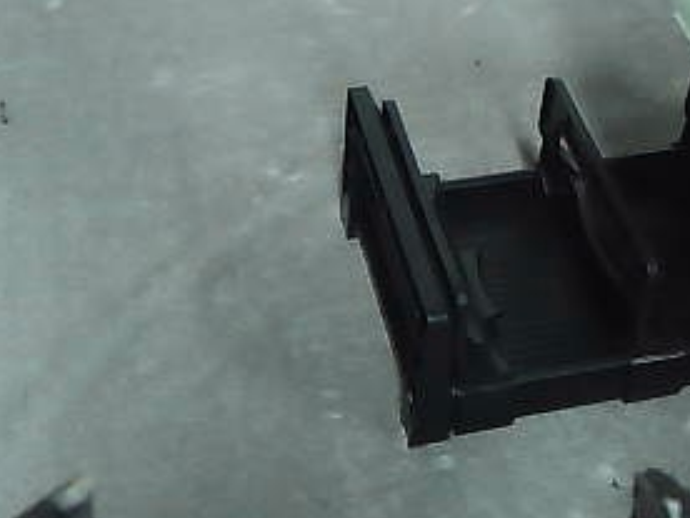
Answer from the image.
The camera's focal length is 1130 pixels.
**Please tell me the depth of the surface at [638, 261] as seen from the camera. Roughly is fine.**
16 in.

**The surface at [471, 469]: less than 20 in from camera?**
Yes.

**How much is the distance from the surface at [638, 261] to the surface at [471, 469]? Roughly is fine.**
4 in.

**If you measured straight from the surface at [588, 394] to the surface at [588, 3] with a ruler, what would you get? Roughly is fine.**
10 in.

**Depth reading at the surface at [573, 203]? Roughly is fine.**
19 in.

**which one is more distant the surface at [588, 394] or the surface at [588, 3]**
The surface at [588, 3].

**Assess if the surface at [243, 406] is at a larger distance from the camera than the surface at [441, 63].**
No.

